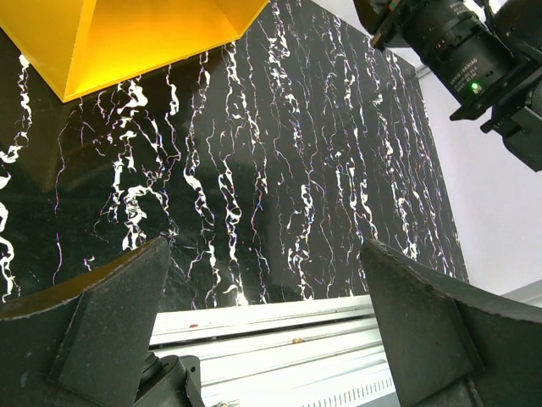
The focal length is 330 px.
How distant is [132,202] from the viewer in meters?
0.410

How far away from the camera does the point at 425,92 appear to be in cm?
105.3

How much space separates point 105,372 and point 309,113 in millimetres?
635

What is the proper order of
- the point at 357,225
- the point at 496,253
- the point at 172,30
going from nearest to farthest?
the point at 172,30
the point at 357,225
the point at 496,253

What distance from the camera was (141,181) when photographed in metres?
0.423

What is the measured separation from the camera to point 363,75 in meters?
0.850

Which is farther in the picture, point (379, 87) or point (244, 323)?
point (379, 87)

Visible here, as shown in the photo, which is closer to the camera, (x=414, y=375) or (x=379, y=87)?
(x=414, y=375)

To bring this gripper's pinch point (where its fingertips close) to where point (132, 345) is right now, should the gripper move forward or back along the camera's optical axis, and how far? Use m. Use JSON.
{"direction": "back", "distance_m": 0.038}

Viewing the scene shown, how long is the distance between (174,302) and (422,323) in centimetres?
36.1

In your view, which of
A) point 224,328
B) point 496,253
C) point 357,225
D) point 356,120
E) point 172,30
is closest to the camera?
point 224,328

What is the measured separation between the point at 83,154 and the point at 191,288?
209 millimetres

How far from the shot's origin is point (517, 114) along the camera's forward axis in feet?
0.964

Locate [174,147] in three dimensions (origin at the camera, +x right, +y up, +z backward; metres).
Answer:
(-0.137, 0.083, -0.465)

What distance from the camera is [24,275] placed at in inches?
12.84

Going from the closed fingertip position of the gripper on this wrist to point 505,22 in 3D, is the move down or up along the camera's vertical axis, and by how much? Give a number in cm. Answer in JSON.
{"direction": "up", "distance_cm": 17.1}

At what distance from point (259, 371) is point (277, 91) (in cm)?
48.2

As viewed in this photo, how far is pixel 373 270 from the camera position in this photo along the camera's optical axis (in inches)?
5.61

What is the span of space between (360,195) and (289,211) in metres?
0.207

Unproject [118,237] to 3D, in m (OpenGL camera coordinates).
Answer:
(-0.181, -0.037, -0.389)

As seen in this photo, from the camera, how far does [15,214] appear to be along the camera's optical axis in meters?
0.335

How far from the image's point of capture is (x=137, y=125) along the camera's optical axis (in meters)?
0.441

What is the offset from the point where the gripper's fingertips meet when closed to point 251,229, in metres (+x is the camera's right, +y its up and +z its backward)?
(-0.029, -0.015, -0.357)

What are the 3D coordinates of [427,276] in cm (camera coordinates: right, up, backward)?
(4.7, -2.1, -10.0)

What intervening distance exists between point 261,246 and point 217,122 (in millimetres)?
207

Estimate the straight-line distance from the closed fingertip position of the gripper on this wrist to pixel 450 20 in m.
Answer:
0.298
